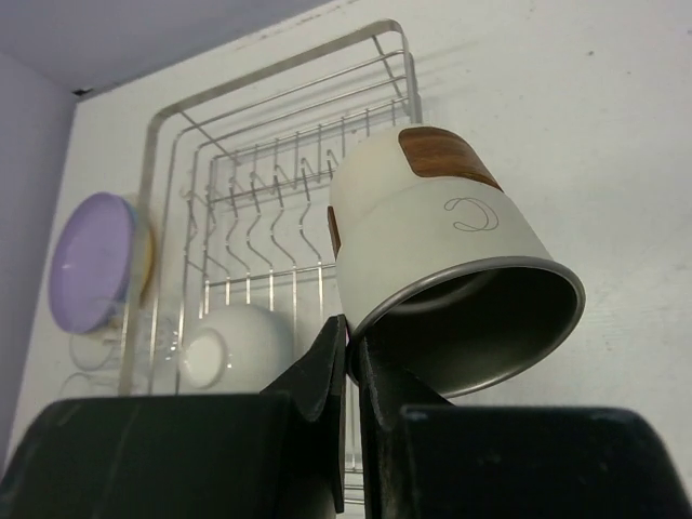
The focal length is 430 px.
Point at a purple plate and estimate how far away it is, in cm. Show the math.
Position in the image: (90, 267)
Edge pixels: (82, 332), (98, 194)
Apparent size = √((98 - 82)² + (332 - 194)²) = 139 px
Real size ≈ 19.6 cm
Distance from the camera = focal length · real size / apparent size = 430 · 19.6 / 139 = 60.6 cm
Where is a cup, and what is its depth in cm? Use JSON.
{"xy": [424, 248], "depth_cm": 11.6}
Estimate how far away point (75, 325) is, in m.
0.580
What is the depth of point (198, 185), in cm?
58.3
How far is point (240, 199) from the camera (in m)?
0.543
